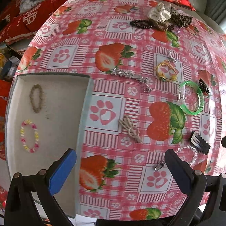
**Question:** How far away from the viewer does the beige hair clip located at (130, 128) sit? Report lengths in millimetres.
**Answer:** Around 190 mm.

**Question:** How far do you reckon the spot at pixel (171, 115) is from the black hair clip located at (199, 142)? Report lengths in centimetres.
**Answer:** 9.7 cm

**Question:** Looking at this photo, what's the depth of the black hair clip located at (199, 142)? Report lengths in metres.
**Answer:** Its depth is about 0.175 m.

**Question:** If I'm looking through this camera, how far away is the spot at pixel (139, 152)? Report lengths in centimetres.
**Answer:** About 18.5 cm from the camera.

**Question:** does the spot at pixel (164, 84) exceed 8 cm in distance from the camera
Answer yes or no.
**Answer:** yes

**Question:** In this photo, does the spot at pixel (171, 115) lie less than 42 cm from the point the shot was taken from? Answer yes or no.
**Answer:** yes

